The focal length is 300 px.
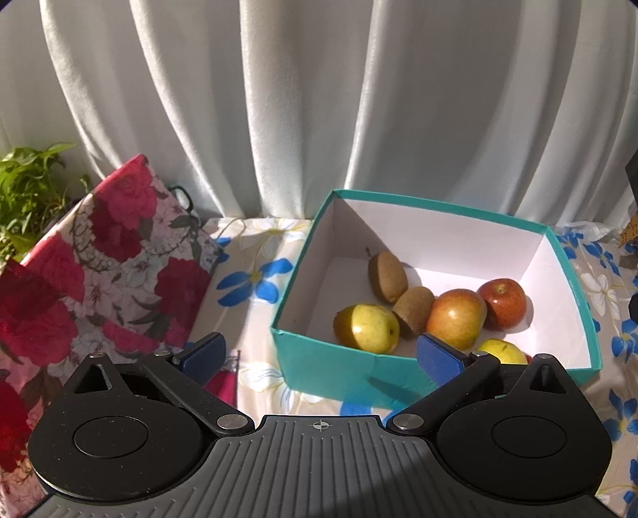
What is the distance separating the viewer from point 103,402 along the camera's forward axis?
57mm

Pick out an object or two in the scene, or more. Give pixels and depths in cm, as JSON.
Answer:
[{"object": "rose-patterned bag", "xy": [92, 279], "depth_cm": 23.9}, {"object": "dark red apple", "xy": [503, 303], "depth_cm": 28.9}, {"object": "red-orange apple", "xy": [457, 317], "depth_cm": 26.3}, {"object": "teal box", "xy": [339, 367], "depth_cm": 21.7}, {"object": "bench", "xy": [249, 278], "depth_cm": 39.6}, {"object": "yellow-green apple", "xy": [369, 329], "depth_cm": 26.8}]

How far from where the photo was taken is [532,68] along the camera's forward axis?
0.930 feet

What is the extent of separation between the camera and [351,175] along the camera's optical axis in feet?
1.36

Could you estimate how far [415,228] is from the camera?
1.173ft

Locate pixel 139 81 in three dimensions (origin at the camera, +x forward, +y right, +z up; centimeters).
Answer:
(32.5, -27.0, 27.3)

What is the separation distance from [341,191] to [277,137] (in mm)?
121

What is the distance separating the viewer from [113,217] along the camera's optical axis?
26.7 centimetres

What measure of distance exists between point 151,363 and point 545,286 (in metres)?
0.39

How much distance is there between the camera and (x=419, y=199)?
0.33 metres

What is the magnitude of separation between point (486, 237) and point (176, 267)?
388 mm

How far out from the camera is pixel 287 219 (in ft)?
1.60

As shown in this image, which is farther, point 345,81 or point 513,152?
point 513,152

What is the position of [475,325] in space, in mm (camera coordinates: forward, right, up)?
(259, 152, -61)

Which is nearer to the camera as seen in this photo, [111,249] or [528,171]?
[111,249]

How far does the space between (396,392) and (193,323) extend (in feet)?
0.83

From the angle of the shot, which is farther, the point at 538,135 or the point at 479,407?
the point at 538,135

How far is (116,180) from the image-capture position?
27.6 cm
